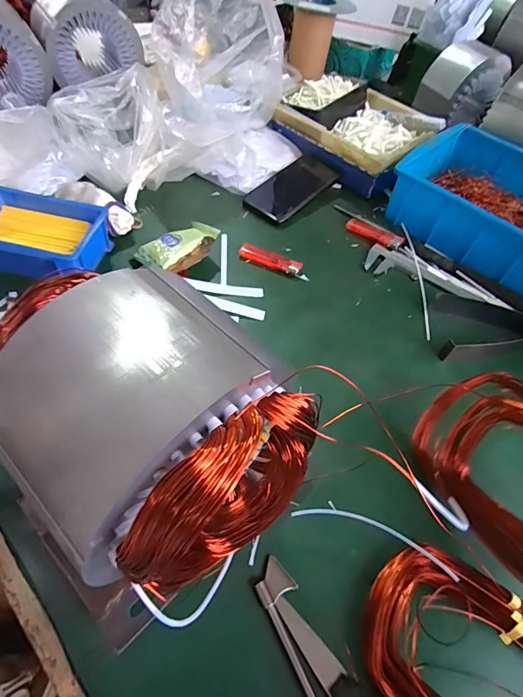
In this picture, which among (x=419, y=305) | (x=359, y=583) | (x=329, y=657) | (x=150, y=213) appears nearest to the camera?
(x=329, y=657)

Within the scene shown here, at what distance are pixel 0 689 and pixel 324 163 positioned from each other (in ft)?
2.460

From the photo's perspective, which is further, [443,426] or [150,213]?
[150,213]

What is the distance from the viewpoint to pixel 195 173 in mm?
626

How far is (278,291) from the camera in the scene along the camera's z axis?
1.661 feet

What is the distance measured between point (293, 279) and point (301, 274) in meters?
0.012

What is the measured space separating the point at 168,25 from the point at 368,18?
0.600 m

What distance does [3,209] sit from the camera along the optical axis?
1.605ft

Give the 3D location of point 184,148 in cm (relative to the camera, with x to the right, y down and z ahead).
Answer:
(-10.3, -26.8, 53.7)

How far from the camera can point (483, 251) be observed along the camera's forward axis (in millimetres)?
538

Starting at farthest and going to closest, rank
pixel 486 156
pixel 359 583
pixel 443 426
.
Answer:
pixel 486 156
pixel 443 426
pixel 359 583

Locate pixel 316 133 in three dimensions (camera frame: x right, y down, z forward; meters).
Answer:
(0.090, -0.349, 0.649)

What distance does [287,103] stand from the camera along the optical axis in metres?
0.678

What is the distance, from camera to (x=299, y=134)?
67.3 cm

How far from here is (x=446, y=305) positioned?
0.495 metres

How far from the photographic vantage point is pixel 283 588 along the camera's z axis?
30.9 cm

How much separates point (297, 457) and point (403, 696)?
183 mm

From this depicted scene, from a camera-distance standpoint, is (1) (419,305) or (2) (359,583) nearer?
(2) (359,583)

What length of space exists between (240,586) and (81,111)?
24.09 inches

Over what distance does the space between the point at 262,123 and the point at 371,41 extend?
45.0 centimetres

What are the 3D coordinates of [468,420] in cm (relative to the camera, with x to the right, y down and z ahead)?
(17.9, 6.2, 34.5)

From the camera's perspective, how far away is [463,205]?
0.515 meters

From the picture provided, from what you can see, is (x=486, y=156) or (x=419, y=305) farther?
(x=486, y=156)
